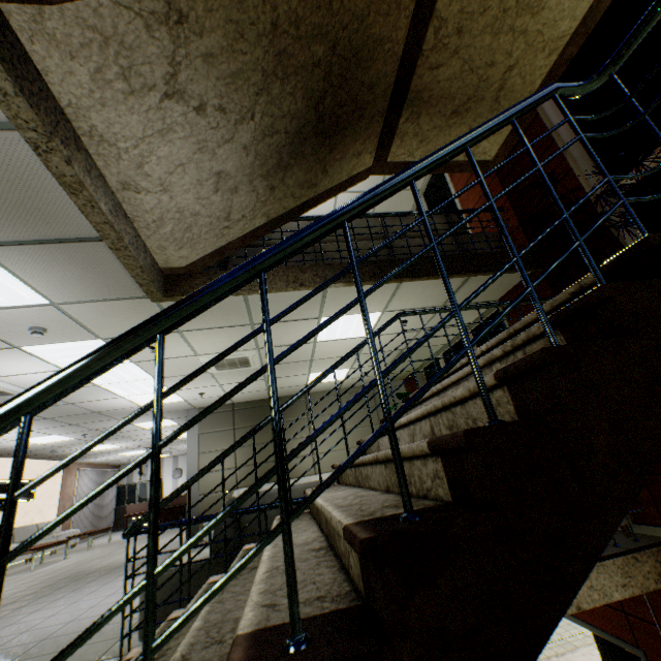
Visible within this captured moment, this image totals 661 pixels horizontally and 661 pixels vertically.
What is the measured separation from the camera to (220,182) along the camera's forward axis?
10.3ft

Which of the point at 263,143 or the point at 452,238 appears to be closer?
the point at 263,143

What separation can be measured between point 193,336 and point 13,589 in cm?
701

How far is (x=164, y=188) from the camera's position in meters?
2.80

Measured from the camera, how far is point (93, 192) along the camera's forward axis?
7.66 feet

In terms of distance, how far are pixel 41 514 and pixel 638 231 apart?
1808 cm

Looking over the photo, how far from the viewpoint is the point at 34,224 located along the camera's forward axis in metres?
2.57

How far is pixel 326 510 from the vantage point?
127 cm

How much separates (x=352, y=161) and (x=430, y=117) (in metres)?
1.11

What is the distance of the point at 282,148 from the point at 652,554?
210 inches

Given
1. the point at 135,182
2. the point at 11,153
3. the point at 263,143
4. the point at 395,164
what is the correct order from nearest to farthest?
the point at 11,153
the point at 135,182
the point at 263,143
the point at 395,164

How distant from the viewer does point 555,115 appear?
4.20 m

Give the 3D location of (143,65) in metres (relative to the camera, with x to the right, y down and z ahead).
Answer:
(-1.17, -1.65, 2.06)

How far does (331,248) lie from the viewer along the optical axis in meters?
4.59

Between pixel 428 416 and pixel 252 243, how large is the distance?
3.60m

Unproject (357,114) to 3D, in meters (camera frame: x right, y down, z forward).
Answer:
(0.31, -2.41, 3.69)

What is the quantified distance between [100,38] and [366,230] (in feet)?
11.4

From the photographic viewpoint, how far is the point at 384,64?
339 centimetres

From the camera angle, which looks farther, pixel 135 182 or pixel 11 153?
pixel 135 182

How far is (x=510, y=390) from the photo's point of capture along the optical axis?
107 centimetres

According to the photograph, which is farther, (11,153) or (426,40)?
(426,40)

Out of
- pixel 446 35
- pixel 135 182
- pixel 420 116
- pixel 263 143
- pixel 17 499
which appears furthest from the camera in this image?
pixel 420 116

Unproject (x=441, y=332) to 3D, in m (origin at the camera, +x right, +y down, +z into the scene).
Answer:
(2.18, 0.03, 6.50)
